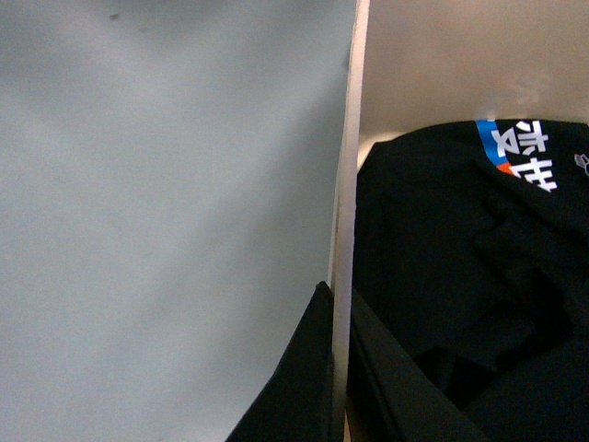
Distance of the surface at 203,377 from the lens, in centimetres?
31.8
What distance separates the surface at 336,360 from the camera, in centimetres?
7.3
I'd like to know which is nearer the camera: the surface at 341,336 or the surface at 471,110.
surface at 341,336
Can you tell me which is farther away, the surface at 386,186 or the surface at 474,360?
surface at 386,186
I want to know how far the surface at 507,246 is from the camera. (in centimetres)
24.7
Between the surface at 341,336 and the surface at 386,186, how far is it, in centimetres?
20.5
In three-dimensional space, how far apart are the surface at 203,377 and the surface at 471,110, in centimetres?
30.1
